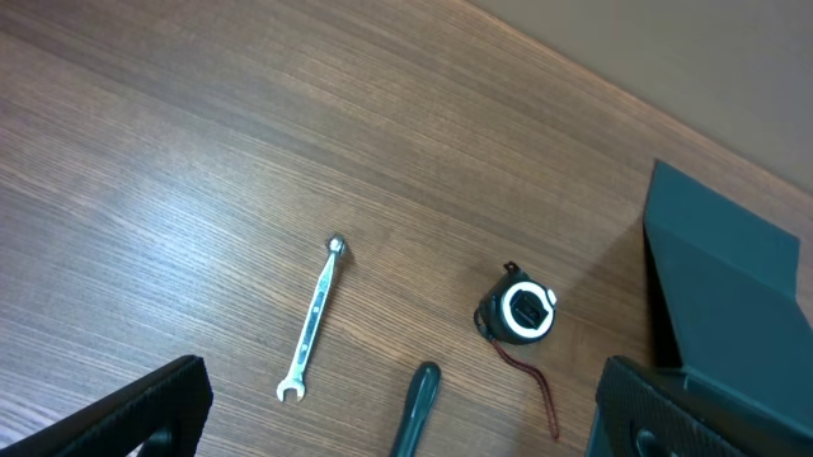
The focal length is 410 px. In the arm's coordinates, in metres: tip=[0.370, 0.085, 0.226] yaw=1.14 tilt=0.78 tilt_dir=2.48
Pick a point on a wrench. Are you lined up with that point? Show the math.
Wrench: at (292, 382)
Where the gripper would land if lowered vertically: (334, 361)
Offset right in the picture ≈ -0.030 m
Offset up in the picture ≈ -0.015 m
Picture right, in the arm's axes = (cos(yaw), sin(yaw)) = (cos(1.14), sin(1.14)) = (0.418, 0.909)
Picture up, in the arm's axes = (-sin(yaw), cos(yaw)) = (-0.909, 0.418)
Move = offset right × picture right + offset up × picture up = -0.030 × (0.418, 0.909) + (-0.015) × (-0.909, 0.418) = (0.001, -0.034) m
Goal = tip + move = (0.370, 0.085) + (0.001, -0.034) = (0.371, 0.051) m
Length of the move = √(0.001² + (-0.034)²) = 0.034 m
Lined up (within 0.02 m)? 0.034 ≥ 0.02, so no
